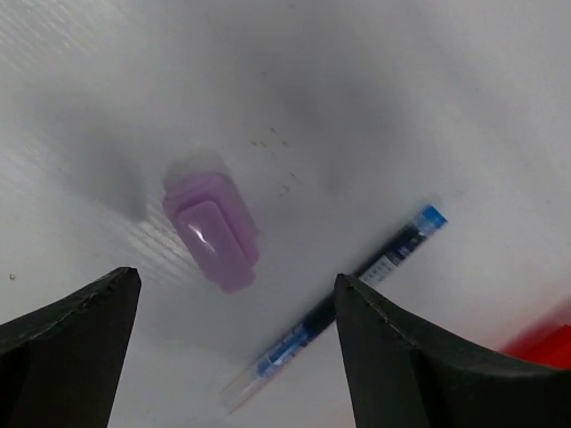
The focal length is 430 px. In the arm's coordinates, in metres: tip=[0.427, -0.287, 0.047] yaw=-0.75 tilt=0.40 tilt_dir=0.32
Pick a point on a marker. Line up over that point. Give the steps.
Marker: pixel (430, 220)
Where the gripper would land: (227, 256)
Error right in the picture ≈ 0.087 m
Error up in the picture ≈ 0.003 m
Picture right, in the arm's axes = (cos(yaw), sin(yaw)) = (cos(-0.75), sin(-0.75)) = (0.732, -0.682)
Picture up, in the arm's axes = (-sin(yaw), cos(yaw)) = (0.682, 0.732)
Move = error right · picture right + error up · picture up = 0.087 · (0.732, -0.682) + 0.003 · (0.682, 0.732) = (0.066, -0.057) m
Target = tip + move = (0.427, -0.287) + (0.066, -0.057) = (0.493, -0.344) m
Distance to move = √(0.066² + (-0.057)²) = 0.087 m
Lined up to begin with (within 0.02 m)? 0.087 ≥ 0.02, so no
